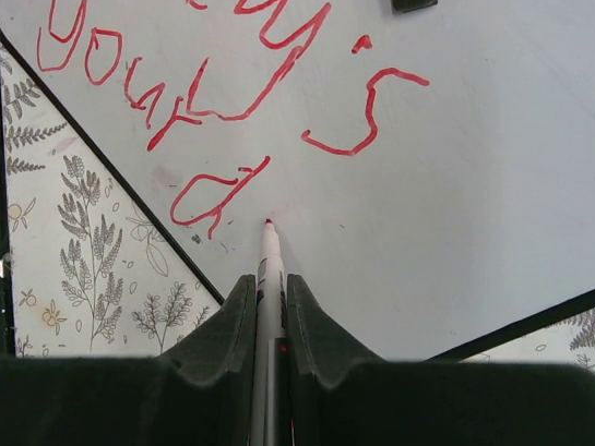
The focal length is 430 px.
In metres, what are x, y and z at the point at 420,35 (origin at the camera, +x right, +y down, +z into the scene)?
(0.039, -0.059, 0.138)

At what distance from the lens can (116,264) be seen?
239mm

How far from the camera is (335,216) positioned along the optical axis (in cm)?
17.9

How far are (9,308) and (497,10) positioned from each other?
0.27 m

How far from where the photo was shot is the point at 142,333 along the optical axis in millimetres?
237

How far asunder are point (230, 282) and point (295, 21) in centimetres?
13.3

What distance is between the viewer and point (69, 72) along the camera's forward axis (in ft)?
0.73

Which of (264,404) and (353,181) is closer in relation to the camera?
(264,404)

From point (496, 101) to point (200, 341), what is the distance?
0.12 metres

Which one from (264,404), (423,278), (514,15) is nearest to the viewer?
(264,404)

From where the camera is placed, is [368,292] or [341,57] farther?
[368,292]

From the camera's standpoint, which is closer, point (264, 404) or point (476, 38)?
point (264, 404)

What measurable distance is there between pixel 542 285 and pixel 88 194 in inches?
8.95

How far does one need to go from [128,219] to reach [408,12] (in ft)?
0.59

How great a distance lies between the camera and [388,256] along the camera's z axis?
0.17m

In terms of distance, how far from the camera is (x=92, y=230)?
0.24m

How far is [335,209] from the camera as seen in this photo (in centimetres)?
17.8

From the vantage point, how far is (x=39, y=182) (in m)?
0.24

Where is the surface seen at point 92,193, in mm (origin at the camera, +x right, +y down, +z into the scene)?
(-119, -17, 242)

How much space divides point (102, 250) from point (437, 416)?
0.790 ft

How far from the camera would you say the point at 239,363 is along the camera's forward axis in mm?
73

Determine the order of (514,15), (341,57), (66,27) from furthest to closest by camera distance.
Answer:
(66,27)
(341,57)
(514,15)

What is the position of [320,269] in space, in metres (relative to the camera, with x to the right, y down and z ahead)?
(0.010, 0.021, 0.194)
